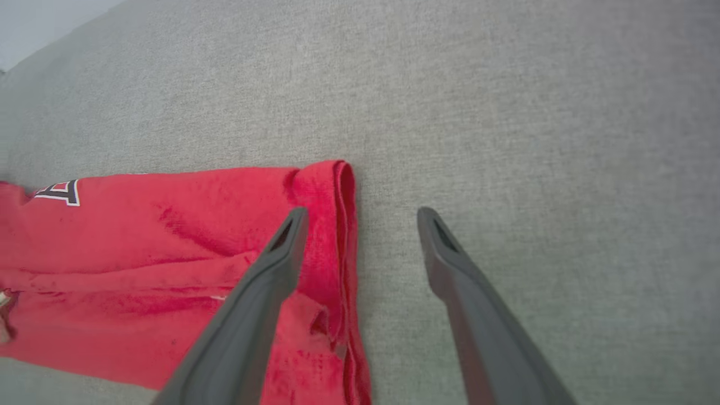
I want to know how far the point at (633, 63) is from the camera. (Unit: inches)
5.2 in

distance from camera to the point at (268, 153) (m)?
0.176 m

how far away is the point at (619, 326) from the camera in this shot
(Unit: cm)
11.1 cm

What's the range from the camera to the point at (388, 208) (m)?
0.148 m

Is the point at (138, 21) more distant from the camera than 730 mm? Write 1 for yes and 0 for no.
0

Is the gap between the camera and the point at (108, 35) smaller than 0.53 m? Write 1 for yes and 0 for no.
1

